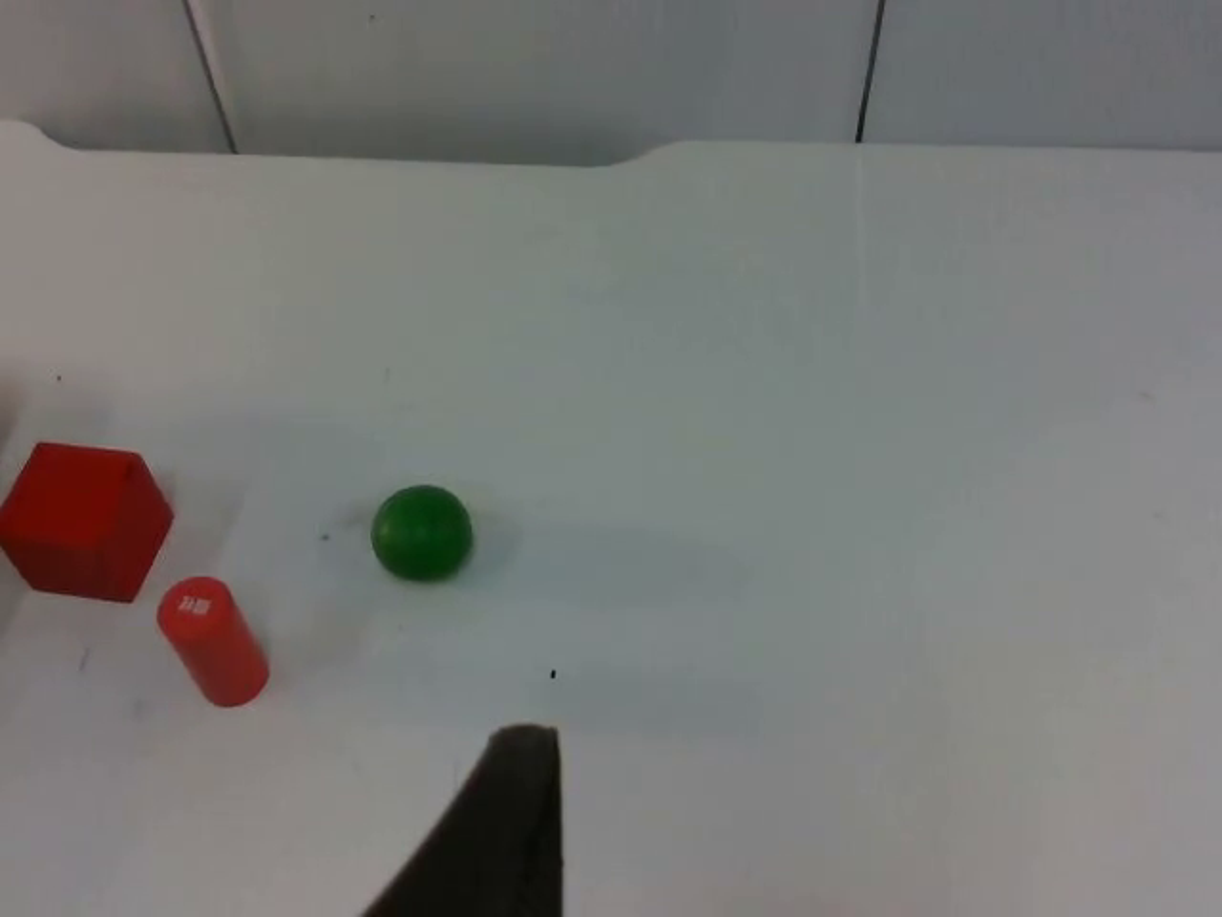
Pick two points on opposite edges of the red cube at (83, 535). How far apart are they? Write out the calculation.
True size ≈ 6.7 cm
Endpoints: (76, 594), (94, 448)
Apparent size = √((94 − 76)² + (594 − 448)²) = 147 px
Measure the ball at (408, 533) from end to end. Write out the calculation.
True size ≈ 4.5 cm
Endpoints: (371, 533), (472, 533)
Apparent size = 472 − 371 = 101 px
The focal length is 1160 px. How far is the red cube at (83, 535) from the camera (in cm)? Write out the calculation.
Depth = focal length × true size / apparent size = 1160 × 6.7 / 147 = 52.9 cm
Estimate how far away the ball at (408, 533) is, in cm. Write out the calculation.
Depth = focal length × true size / apparent size = 1160 × 4.5 / 101 = 51.7 cm
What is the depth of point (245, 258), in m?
0.678
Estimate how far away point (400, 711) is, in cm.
49.7
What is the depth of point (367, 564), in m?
0.544
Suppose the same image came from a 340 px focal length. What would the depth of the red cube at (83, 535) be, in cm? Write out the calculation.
Depth = focal length × true size / apparent size = 340 × 6.7 / 147 = 15.5 cm
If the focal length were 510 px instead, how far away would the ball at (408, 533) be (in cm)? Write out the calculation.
Depth = focal length × true size / apparent size = 510 × 4.5 / 101 = 22.7 cm
